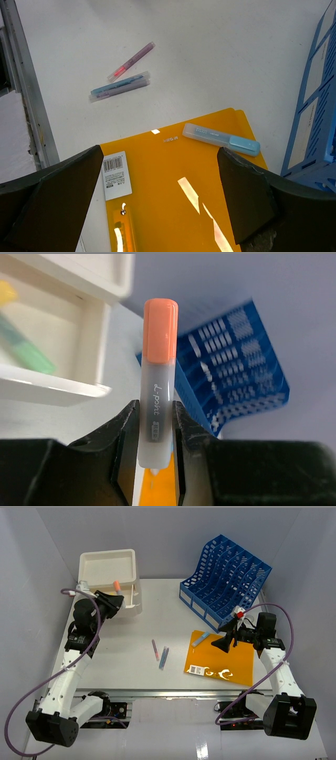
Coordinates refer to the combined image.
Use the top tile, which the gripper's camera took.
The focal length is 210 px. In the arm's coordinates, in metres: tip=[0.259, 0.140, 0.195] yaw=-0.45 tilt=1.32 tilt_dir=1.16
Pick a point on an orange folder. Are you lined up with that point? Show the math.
Orange folder: at (173, 194)
Where the gripper would land, going straight down: (180, 188)
Offset right in the image ≈ -0.010 m
Offset up in the image ≈ -0.008 m
Image right, in the arm's axes = (cos(yaw), sin(yaw)) = (cos(-0.45), sin(-0.45)) = (0.900, -0.435)
Image up, in the arm's axes = (-sin(yaw), cos(yaw)) = (0.435, 0.900)
Move = offset right × image right + offset up × image up = -0.010 × (0.900, -0.435) + (-0.008) × (0.435, 0.900) = (-0.012, -0.003) m
Target = tip + move = (0.259, 0.140) + (-0.012, -0.003) = (0.247, 0.137) m
Distance to move = √((-0.012)² + (-0.003)²) = 0.012 m
Lined up (within 0.02 m)? 0.012 < 0.02, so yes
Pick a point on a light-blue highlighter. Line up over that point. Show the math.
Light-blue highlighter: at (220, 138)
Where the gripper would land, going straight down: (180, 188)
Offset right in the image ≈ 0.064 m
Offset up in the image ≈ 0.071 m
Image right, in the arm's axes = (cos(yaw), sin(yaw)) = (cos(-0.45), sin(-0.45)) = (0.900, -0.435)
Image up, in the arm's axes = (-sin(yaw), cos(yaw)) = (0.435, 0.900)
Move = offset right × image right + offset up × image up = 0.064 × (0.900, -0.435) + 0.071 × (0.435, 0.900) = (0.088, 0.036) m
Target = tip + move = (0.259, 0.140) + (0.088, 0.036) = (0.347, 0.176) m
Distance to move = √(0.088² + 0.036²) = 0.095 m
Lined up before the move (within 0.02 m)? 0.095 ≥ 0.02, so no
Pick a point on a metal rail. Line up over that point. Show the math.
Metal rail: at (26, 89)
Where the gripper would land, going straight down: (180, 188)
Offset right in the image ≈ -0.344 m
Offset up in the image ≈ 0.222 m
Image right, in the arm's axes = (cos(yaw), sin(yaw)) = (cos(-0.45), sin(-0.45)) = (0.900, -0.435)
Image up, in the arm's axes = (-sin(yaw), cos(yaw)) = (0.435, 0.900)
Move = offset right × image right + offset up × image up = -0.344 × (0.900, -0.435) + 0.222 × (0.435, 0.900) = (-0.213, 0.349) m
Target = tip + move = (0.259, 0.140) + (-0.213, 0.349) = (0.046, 0.489) m
Distance to move = √((-0.213)² + 0.349²) = 0.409 m
Lined up before the move (within 0.02 m)? 0.409 ≥ 0.02, so no
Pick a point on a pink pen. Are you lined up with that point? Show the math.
Pink pen: at (131, 60)
Where the gripper would land, going straight down: (180, 188)
Offset right in the image ≈ -0.096 m
Offset up in the image ≈ 0.254 m
Image right, in the arm's axes = (cos(yaw), sin(yaw)) = (cos(-0.45), sin(-0.45)) = (0.900, -0.435)
Image up, in the arm's axes = (-sin(yaw), cos(yaw)) = (0.435, 0.900)
Move = offset right × image right + offset up × image up = -0.096 × (0.900, -0.435) + 0.254 × (0.435, 0.900) = (0.024, 0.270) m
Target = tip + move = (0.259, 0.140) + (0.024, 0.270) = (0.283, 0.410) m
Distance to move = √(0.024² + 0.270²) = 0.271 m
Lined up (within 0.02 m)? 0.271 ≥ 0.02, so no
